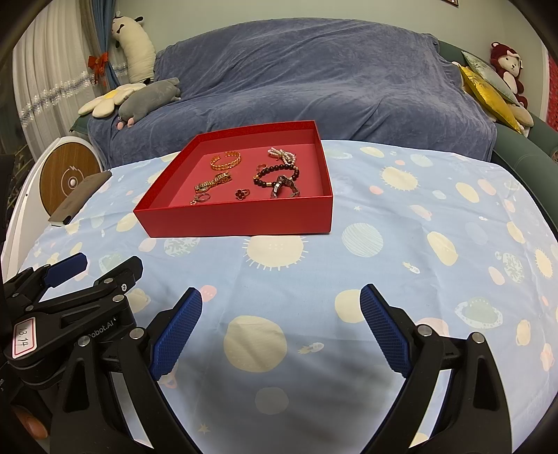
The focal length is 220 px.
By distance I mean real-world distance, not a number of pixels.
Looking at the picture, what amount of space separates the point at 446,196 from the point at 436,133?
26.02 inches

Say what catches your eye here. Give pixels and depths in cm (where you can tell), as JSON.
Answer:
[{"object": "dark flat phone-like slab", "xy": [82, 197]}, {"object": "gold watch", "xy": [213, 182], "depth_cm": 32.4}, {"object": "flower ring", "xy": [241, 193]}, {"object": "gold bangle", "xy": [226, 160]}, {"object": "dark bead bracelet", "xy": [276, 175]}, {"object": "red box", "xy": [237, 220], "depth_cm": 22.5}]

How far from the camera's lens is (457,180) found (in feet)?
0.92

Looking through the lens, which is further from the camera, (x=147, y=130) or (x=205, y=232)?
(x=147, y=130)

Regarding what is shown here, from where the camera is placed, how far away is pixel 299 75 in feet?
3.05

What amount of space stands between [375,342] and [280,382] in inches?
3.20

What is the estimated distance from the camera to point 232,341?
0.514ft

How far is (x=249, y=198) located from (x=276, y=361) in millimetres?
210

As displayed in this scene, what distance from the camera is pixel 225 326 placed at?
168mm

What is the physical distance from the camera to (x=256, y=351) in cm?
14.9

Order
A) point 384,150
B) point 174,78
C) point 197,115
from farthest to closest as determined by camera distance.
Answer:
1. point 174,78
2. point 197,115
3. point 384,150

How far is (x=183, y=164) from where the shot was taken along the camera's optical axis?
1.131 feet

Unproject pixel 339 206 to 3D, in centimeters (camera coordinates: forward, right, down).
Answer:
(26.1, 7.6, -2.5)

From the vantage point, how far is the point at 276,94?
0.78m

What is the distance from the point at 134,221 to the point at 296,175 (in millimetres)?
267

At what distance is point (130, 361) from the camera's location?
48 mm

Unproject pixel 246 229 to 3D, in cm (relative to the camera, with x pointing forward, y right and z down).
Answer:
(23.5, -3.6, 0.3)

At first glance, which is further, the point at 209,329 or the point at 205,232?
the point at 205,232
